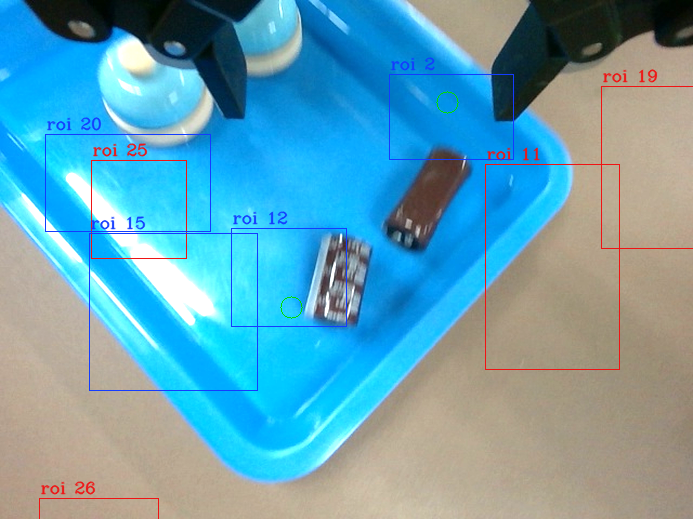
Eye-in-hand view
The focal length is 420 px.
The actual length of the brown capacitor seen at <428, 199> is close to 6.3 cm.
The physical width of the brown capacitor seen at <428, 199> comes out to 2.3 cm.
